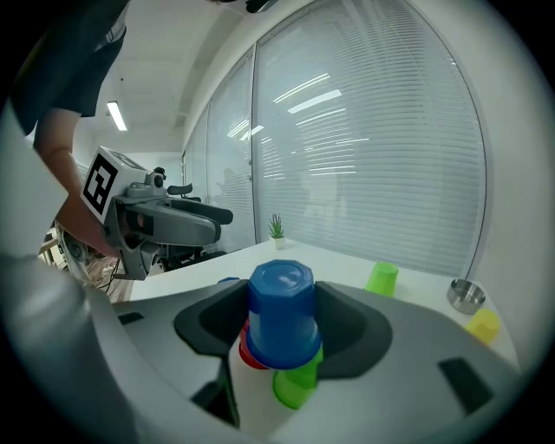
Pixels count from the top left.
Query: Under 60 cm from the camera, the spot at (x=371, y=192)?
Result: Yes.
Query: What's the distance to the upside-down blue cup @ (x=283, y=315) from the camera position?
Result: About 7.4 cm from the camera.
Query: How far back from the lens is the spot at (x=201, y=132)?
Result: Roughly 156.4 cm.
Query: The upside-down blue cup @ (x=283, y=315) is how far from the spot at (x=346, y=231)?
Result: Just about 47.9 cm.
